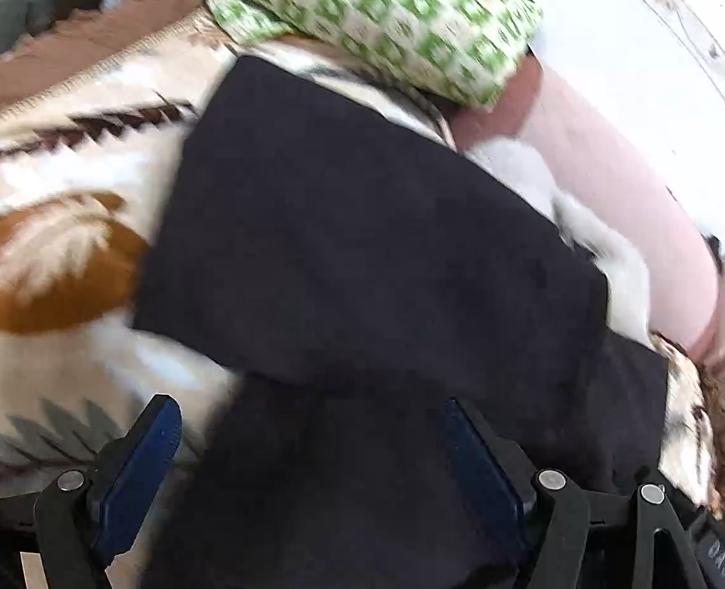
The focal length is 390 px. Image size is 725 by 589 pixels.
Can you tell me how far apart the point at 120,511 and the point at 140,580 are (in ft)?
0.301

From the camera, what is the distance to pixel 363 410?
0.576ft

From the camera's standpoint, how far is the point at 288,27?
1.424ft

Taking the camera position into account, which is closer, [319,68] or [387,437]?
[387,437]

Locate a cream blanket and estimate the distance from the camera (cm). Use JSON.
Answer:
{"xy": [20, 229], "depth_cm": 14.8}

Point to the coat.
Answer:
(366, 266)

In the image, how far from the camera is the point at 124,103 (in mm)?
266

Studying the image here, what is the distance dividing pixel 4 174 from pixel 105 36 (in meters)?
0.266

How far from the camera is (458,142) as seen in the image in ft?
1.799

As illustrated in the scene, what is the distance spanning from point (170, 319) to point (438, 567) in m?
0.170

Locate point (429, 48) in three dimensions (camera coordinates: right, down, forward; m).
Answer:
(0.089, -0.293, 0.393)

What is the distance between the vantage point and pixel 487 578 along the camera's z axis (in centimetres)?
14.7

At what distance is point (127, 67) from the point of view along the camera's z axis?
0.301m

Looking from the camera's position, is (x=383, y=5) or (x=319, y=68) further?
(x=319, y=68)

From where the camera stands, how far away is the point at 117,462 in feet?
0.225

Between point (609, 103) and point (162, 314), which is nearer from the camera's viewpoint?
point (162, 314)

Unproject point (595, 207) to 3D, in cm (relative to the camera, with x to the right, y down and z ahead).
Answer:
(38.3, -13.8, 53.7)

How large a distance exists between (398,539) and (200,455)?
0.316ft

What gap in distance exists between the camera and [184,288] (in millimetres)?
163
